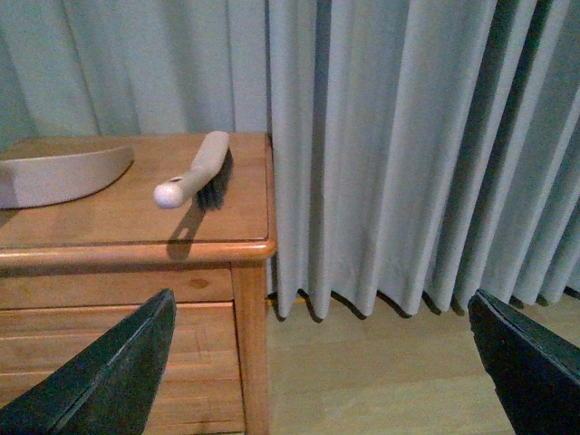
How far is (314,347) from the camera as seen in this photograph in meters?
0.970

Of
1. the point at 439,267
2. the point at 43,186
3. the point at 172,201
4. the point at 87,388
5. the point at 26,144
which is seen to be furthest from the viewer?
the point at 439,267

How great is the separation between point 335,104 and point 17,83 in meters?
0.614

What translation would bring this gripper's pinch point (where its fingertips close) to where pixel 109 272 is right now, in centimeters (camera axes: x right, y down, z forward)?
(-22.2, 3.8, 32.3)

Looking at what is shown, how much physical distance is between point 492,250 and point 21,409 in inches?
44.58

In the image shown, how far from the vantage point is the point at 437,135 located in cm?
77.6

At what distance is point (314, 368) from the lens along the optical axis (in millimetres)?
908

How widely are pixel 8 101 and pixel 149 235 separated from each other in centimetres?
52.2

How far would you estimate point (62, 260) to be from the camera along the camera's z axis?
40.1 centimetres

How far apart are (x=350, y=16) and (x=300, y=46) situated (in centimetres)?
10.4

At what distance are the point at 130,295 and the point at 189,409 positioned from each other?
0.249 m

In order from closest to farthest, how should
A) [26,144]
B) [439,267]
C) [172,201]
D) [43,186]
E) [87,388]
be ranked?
[87,388] < [172,201] < [43,186] < [26,144] < [439,267]

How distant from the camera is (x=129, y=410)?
0.078m

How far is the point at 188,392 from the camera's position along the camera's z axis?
0.550 meters

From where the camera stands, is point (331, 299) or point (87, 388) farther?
point (331, 299)

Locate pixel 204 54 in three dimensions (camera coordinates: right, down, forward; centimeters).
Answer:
(-16.3, -31.6, 68.0)

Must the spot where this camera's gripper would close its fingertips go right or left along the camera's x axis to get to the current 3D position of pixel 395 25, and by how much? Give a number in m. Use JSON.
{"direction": "right", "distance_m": 0.186}

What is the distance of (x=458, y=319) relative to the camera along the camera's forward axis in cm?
105.1

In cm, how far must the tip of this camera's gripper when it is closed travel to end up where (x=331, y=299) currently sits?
106.3

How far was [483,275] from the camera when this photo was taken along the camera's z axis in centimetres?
105.7

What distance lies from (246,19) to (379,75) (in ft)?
0.909

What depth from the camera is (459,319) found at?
1051 millimetres

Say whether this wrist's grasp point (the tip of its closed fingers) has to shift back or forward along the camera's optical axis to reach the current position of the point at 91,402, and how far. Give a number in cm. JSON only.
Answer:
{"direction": "back", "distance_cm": 3.4}

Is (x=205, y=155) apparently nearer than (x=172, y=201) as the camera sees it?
No

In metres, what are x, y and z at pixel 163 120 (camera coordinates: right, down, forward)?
(-0.256, -0.204, 0.728)

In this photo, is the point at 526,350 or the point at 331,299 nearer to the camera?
the point at 526,350

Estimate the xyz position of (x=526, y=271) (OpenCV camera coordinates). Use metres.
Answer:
(0.669, 0.142, 1.014)
